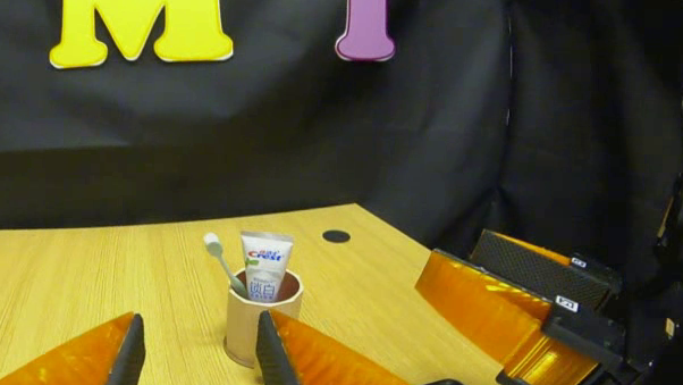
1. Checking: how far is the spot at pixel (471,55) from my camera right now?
55.6cm
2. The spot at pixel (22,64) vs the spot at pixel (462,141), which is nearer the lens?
the spot at pixel (22,64)
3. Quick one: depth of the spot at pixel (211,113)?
54.1cm
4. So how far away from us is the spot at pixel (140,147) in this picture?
50.3cm
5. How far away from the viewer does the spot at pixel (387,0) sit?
55.3cm
